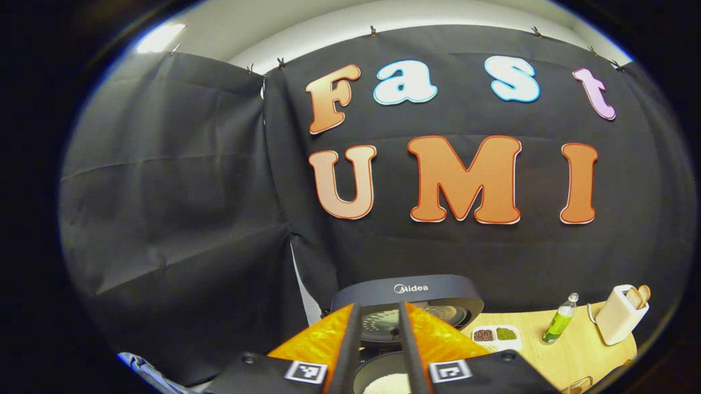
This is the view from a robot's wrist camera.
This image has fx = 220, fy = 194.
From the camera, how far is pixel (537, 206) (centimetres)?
~47.0 cm.
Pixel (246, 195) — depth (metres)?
~0.898 m.
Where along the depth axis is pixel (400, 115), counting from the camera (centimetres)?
~69.2 cm.
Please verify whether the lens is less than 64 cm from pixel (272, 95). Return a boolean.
False
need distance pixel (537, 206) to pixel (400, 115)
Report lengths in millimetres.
~576 mm.
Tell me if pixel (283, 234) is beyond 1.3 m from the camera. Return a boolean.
False
